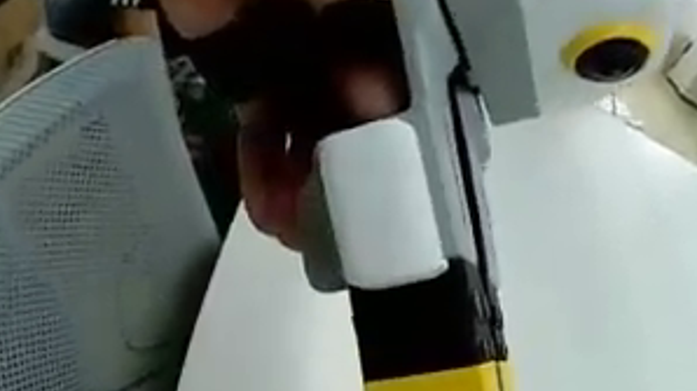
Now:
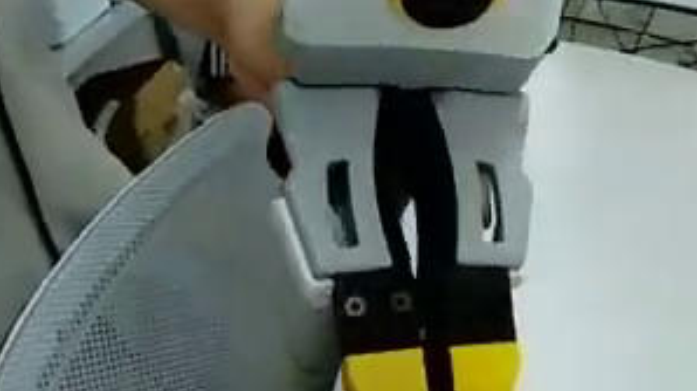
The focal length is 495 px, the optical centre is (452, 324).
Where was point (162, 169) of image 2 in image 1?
[31, 98]
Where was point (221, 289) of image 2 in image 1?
[72, 249]
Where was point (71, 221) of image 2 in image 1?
out of view
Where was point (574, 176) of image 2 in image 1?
hidden
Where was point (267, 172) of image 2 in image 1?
[143, 118]
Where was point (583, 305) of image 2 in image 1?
hidden
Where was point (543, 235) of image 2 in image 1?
hidden
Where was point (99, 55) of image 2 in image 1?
out of view
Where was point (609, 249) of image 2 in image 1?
hidden
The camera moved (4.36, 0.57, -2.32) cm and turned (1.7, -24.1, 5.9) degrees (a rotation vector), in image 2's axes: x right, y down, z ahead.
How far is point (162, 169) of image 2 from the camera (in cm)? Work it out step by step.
Match in image 1: (31, 98)
Lens distortion: too large to triangulate
Depth by eye ≈ 23.7 cm
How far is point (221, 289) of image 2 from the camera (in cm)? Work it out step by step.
Match in image 1: (72, 249)
Lens distortion: too large to triangulate
Depth by eye ≈ 28.2 cm
